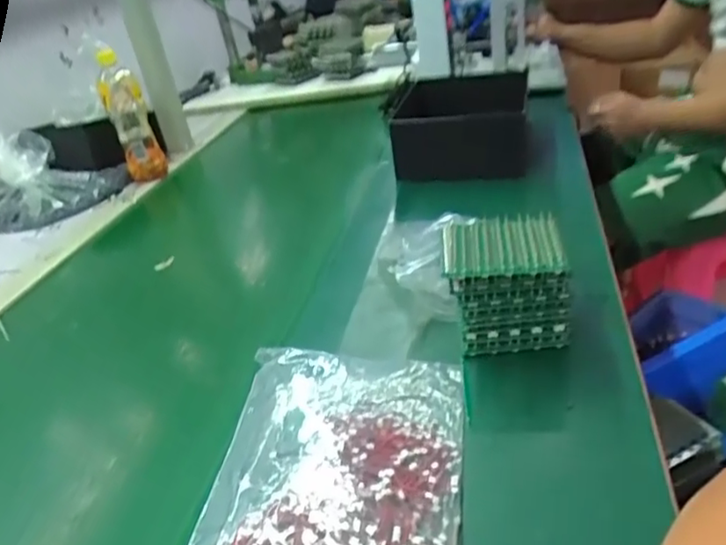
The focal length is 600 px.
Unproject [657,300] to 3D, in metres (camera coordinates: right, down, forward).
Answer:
(0.569, 0.053, 1.164)

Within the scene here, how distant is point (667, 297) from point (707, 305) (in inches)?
3.60

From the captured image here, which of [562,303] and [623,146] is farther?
[623,146]

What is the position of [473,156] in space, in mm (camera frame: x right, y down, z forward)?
(155, -163, 848)

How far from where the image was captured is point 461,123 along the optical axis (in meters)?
0.80

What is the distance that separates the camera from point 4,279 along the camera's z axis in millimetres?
828

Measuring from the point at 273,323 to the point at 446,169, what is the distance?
0.59m

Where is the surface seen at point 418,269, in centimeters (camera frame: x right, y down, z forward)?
(5.2, -0.3, 55.8)

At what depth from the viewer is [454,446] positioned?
41.7 centimetres

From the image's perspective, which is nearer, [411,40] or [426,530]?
[426,530]

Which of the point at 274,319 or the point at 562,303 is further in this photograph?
the point at 274,319

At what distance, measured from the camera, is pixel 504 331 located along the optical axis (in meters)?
0.50

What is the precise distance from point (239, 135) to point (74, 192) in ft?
2.00

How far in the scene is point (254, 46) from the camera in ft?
5.04

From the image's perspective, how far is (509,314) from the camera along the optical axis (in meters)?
0.49

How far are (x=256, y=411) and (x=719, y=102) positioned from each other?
48.56 inches

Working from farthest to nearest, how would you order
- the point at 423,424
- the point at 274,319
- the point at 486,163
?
1. the point at 274,319
2. the point at 486,163
3. the point at 423,424

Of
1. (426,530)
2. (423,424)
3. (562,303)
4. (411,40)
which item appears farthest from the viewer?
(411,40)

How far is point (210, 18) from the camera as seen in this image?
5.236 ft

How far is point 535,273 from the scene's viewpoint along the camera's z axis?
1.518ft

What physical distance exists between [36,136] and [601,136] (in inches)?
45.17

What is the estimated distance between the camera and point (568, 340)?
0.50 meters

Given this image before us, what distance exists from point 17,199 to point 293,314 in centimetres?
55.6
